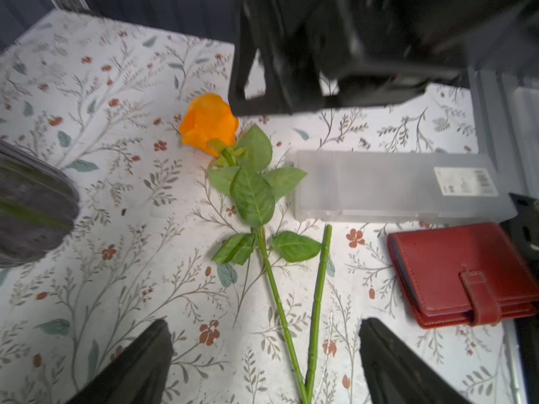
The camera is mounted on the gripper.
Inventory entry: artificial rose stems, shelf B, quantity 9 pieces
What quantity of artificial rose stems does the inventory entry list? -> The entry lists 9 pieces.
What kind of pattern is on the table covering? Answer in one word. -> Floral
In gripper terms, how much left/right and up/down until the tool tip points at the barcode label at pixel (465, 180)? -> Right by 20 cm, up by 0 cm
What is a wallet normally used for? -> It is normally used for carrying money and cards.
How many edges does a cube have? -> Twelve edges
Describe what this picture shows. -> A black gripper is above a table with a patterned covering, where an orange flower, green stems, a clear plastic case and a red wallet are lying.
